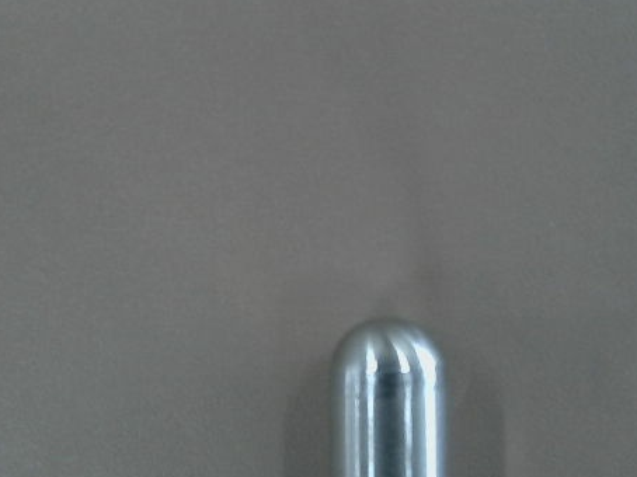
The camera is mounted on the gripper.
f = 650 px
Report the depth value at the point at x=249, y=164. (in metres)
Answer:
~0.148 metres
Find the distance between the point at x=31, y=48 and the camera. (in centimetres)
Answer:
~14.8 centimetres
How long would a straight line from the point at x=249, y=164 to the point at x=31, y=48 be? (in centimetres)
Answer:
~5.4 centimetres
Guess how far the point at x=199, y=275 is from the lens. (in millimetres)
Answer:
~150 millimetres
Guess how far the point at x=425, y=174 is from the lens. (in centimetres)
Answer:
~14.7 centimetres
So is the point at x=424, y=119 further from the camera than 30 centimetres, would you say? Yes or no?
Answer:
no
